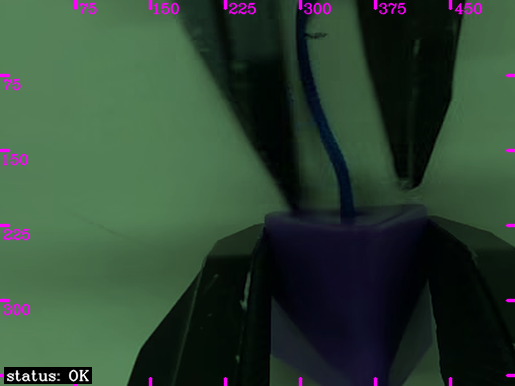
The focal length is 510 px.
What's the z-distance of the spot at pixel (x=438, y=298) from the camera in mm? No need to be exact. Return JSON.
{"result_mm": 87}

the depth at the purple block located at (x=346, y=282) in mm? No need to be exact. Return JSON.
{"result_mm": 80}

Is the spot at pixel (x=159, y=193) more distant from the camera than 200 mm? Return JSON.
{"result": false}

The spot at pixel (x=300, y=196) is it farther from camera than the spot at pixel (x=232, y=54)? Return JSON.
{"result": true}

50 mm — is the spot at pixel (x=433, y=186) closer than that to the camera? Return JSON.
{"result": false}

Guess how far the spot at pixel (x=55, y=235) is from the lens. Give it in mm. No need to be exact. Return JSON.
{"result_mm": 109}

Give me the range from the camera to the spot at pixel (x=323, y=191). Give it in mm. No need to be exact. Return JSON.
{"result_mm": 103}

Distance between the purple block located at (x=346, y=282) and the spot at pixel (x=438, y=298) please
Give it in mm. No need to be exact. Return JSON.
{"result_mm": 20}

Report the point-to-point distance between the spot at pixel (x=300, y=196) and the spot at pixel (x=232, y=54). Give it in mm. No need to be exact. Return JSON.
{"result_mm": 34}

